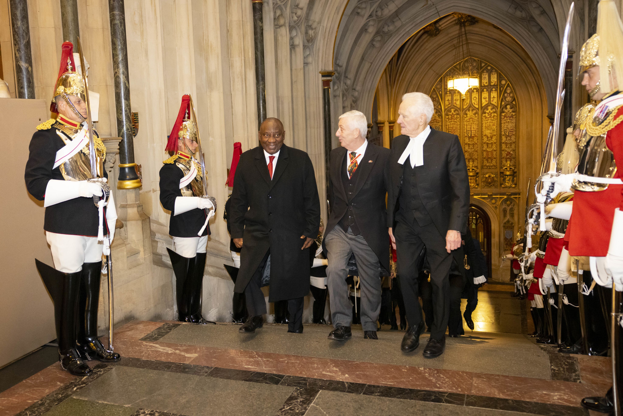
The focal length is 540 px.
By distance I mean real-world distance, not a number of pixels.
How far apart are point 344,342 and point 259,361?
627 mm

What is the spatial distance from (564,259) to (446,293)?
1.30 m

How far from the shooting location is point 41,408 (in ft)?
8.77

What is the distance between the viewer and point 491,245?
18.3 m

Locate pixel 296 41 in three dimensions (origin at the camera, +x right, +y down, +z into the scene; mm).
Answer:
(-278, -3129, 10156)

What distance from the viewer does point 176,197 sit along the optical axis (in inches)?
168

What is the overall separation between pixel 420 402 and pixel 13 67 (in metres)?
3.87

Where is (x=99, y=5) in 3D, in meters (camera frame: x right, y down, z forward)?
(-1.88, -1.79, 4.79)

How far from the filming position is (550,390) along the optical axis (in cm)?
267

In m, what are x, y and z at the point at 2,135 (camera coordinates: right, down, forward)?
(-1.97, -0.47, 3.46)

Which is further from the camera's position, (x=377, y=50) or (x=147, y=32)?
(x=377, y=50)

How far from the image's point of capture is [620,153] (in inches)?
88.6

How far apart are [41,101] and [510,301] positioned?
40.7 ft

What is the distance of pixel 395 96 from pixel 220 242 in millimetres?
13926

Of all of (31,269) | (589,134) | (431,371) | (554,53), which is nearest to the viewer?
(589,134)

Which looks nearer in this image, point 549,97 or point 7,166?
point 7,166

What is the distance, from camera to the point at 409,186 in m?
3.41

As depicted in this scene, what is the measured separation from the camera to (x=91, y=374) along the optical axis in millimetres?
3088

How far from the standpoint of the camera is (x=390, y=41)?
49.2 feet

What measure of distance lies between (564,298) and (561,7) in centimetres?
798

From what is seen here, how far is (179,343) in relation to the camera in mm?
3680

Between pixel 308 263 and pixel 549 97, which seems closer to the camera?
pixel 308 263

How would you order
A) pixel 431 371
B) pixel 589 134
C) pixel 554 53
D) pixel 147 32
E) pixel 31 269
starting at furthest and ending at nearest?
pixel 554 53, pixel 147 32, pixel 31 269, pixel 431 371, pixel 589 134
